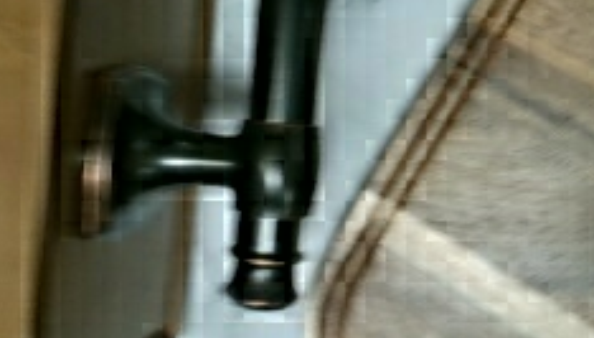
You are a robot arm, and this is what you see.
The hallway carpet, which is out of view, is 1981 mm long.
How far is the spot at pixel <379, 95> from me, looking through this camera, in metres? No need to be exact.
0.30

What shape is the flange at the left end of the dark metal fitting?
It is round, like a disc that narrows into a stem.

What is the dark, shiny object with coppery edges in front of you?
It looks like a metal bar handle with its mounting post.

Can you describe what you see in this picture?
A blurry close-up shows a dark bronze-coloured metal bar on a post mount, with a pale strip behind it and a wood-grain surface with brown edging lines on the right.

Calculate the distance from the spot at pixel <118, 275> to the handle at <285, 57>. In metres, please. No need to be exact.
0.09

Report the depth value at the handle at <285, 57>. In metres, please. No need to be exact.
0.23

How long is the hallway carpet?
1981 mm

